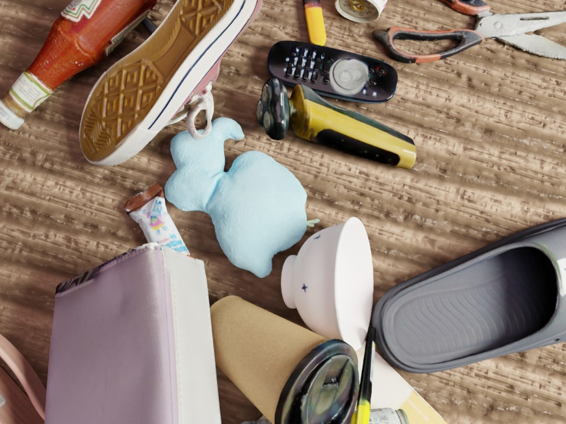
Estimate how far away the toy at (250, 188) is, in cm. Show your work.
Edges: (175, 134), (290, 247)
Real size across the line of sight: about 15.8 cm
Size in pixels = sqrt((290 - 175)^2 + (247 - 134)^2) = 161 px
Focal length: about 600 px
Depth = focal length * real size / size in pixels = 600 * 15.8 / 161 = 58.9 cm
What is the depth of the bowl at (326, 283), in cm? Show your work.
Edges: (355, 217), (355, 350)
Real size across the line of sight: about 12.2 cm
Size in pixels = 350 - 217 = 133 px
Depth = focal length * real size / size in pixels = 600 * 12.2 / 133 = 55.0 cm
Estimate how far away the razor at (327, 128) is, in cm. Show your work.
Edges: (256, 106), (415, 145)
Real size across the line of sight: about 16.4 cm
Size in pixels = sqrt((415 - 256)^2 + (145 - 106)^2) = 164 px
Depth = focal length * real size / size in pixels = 600 * 16.4 / 164 = 60.0 cm
